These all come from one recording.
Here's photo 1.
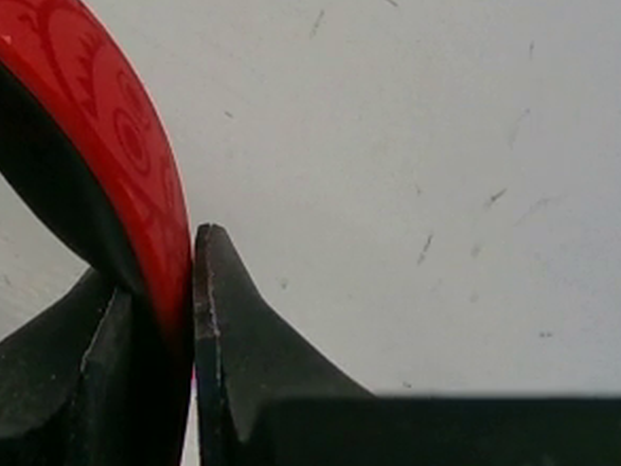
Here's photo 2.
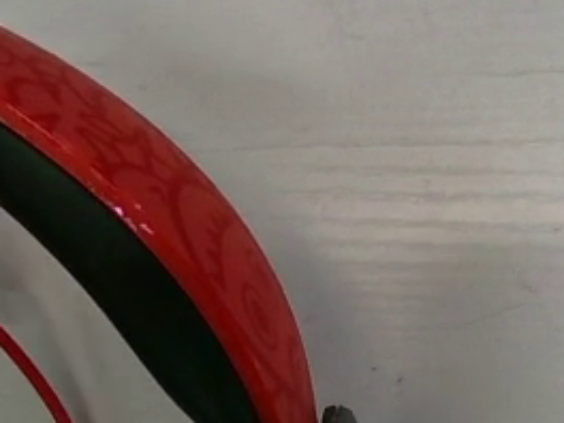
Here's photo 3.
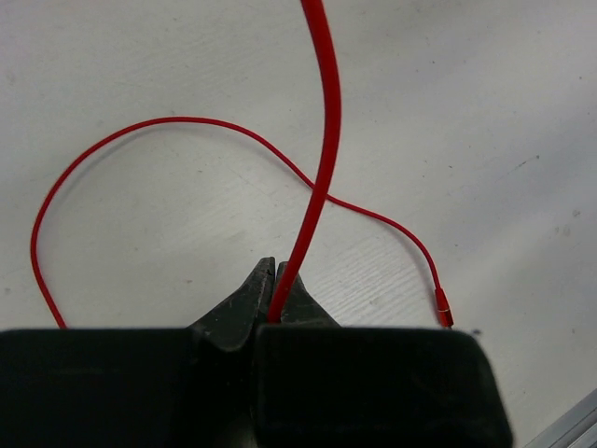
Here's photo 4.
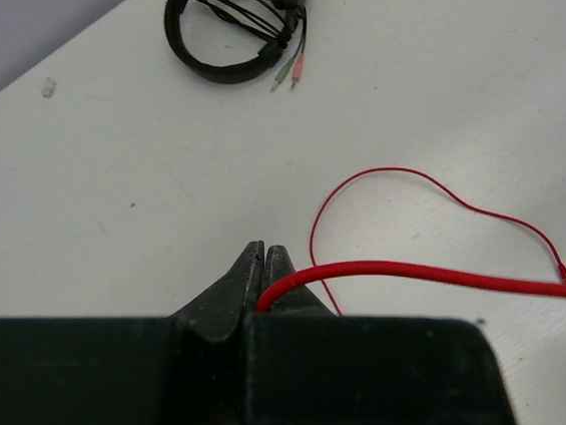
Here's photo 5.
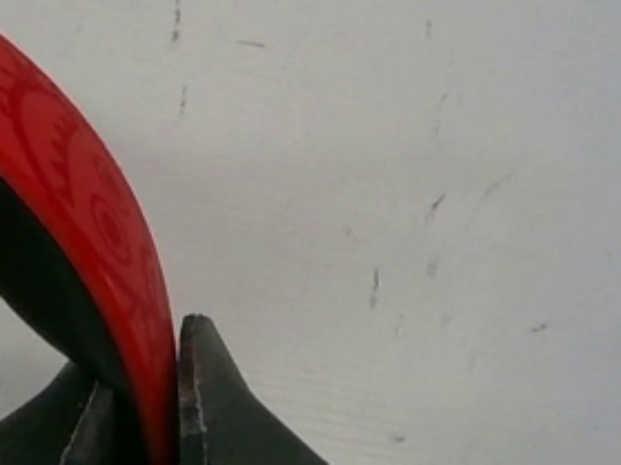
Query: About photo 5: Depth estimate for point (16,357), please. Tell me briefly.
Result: Point (16,357) sits about 29.7 centimeters away.
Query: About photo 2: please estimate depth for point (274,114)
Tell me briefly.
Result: The depth is 18.2 centimeters.
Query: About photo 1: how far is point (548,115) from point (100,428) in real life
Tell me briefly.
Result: Just about 34.0 centimeters.
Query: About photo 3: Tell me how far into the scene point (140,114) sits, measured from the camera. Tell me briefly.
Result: Approximately 21.4 centimeters.
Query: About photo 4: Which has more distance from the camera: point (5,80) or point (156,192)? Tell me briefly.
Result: Point (5,80) is the farther one.
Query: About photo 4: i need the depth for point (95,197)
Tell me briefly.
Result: The camera is 49.0 centimeters from point (95,197).
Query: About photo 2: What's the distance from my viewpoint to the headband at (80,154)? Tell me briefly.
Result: Its depth is about 10.2 centimeters.
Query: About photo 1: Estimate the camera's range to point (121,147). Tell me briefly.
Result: 10.2 centimeters, roughly.
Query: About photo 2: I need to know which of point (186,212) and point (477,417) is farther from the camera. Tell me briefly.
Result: Point (477,417).
